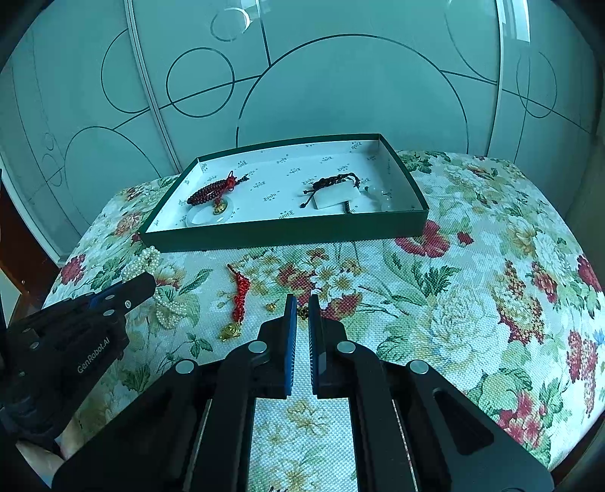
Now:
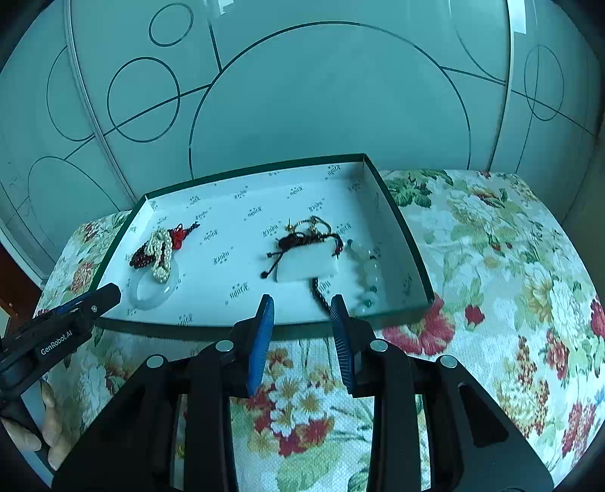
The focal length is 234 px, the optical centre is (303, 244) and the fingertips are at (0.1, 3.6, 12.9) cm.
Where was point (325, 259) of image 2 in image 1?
[350, 190]
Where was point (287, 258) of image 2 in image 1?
[320, 193]
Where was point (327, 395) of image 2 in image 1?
[356, 277]
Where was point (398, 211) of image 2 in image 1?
[405, 169]
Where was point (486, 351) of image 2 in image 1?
[477, 262]
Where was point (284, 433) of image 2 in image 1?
[322, 306]
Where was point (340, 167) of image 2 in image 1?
[361, 143]
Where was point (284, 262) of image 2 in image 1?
[318, 195]
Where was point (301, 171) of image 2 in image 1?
[330, 144]
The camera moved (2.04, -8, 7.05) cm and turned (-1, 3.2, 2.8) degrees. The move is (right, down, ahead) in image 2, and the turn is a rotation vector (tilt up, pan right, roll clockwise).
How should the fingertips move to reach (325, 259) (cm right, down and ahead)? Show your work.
In image 1: (350, 190)
Lens distortion: small
With the camera's turn undone = (350, 190) rotated by (1, -3.2, -2.8) degrees = (334, 184)
Shift in y = 184 − 259 = -75 px
Pixels from centre = 184 − 244 = -60 px
Depth = (focal length × move down − pixels from centre × move ahead) / shift = (234 × (-8) − (-60) × 7.05) / (-75) = (-1872 − (-423)) / (-75) = -1449 / (-75) = 19.3 cm
Right of the camera = (x − centre x) × depth / focal length = (325 − 303) × 19.3 / 234 = 1.8 cm
Down from the camera = (y − centre y) × depth / focal length = (259 − 244) × 19.3 / 234 = 1.2 cm
Offset = (right, down, depth) − fingertips = (1.8, 1.2, 19.3) − (0.1, 3.6, 12.9) = (1.7, -2.4, 6.4) cm
Is that point where the fingertips would close? no
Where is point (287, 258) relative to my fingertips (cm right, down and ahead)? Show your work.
In image 1: (320, 193)
Lens distortion: small
With the camera's turn undone = (320, 193) rotated by (1, -3.2, -2.8) degrees = (304, 188)
Shift in y = 188 − 258 = -70 px
Pixels from centre = 188 − 244 = -56 px
Depth = (focal length × move down − pixels from centre × move ahead) / shift = (234 × (-8) − (-56) × 7.05) / (-70) = (-1872 − (-394.8)) / (-70) = -1477.2 / (-70) = 21.1 cm
Right of the camera = (x − centre x) × depth / focal length = (287 − 303) × 21.1 / 234 = -1.4 cm
Down from the camera = (y − centre y) × depth / focal length = (258 − 244) × 21.1 / 234 = 1.3 cm
Offset = (right, down, depth) − fingertips = (-1.4, 1.3, 21.1) − (0.1, 3.6, 12.9) = (-1.5, -2.3, 8.2) cm
Is that point where the fingertips would close? no
